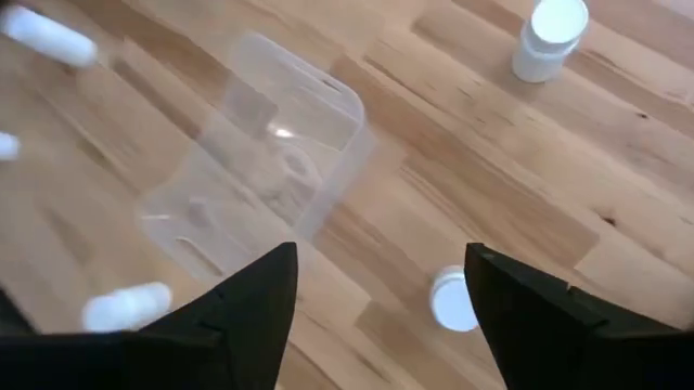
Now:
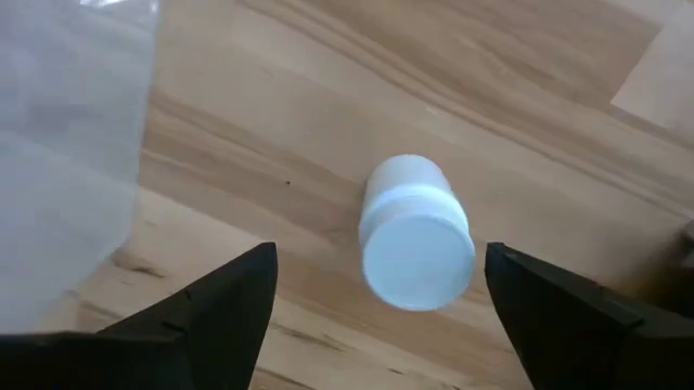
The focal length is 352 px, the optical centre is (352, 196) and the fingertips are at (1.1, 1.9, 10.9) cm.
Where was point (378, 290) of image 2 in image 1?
[444, 323]
